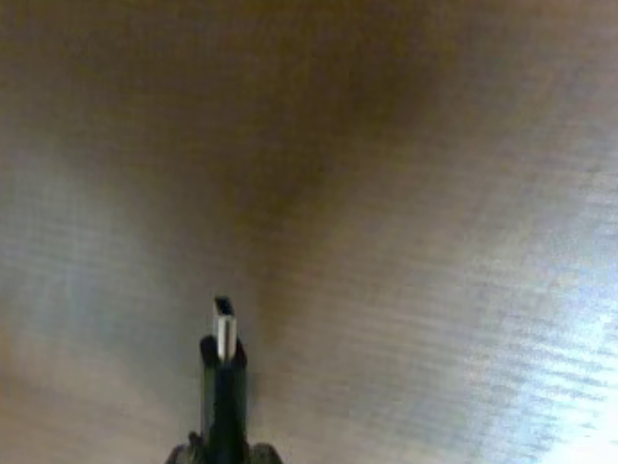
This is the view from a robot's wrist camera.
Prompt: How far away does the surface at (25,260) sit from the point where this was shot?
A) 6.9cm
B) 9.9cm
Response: B)

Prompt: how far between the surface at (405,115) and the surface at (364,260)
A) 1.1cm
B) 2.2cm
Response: B)

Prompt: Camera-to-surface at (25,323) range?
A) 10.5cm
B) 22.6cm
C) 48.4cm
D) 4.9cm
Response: A)

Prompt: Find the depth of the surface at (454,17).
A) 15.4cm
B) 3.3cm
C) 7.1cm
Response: C)

